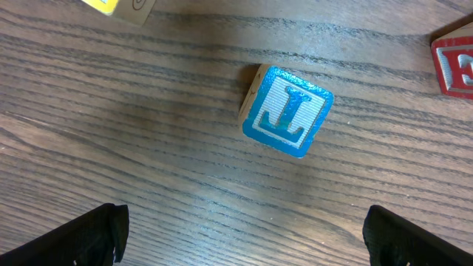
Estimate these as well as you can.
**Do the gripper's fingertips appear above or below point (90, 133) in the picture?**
Below.

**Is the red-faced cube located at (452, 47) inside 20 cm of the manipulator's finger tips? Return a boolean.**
True

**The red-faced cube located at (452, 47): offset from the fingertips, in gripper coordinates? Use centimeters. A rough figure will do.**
Right by 10 cm; up by 6 cm; forward by 4 cm.

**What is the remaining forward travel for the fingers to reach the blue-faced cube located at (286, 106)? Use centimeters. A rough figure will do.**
2 cm.

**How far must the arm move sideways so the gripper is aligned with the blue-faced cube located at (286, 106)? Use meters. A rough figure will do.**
Right by 0.02 m.

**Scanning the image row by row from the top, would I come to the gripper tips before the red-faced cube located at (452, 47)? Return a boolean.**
False.

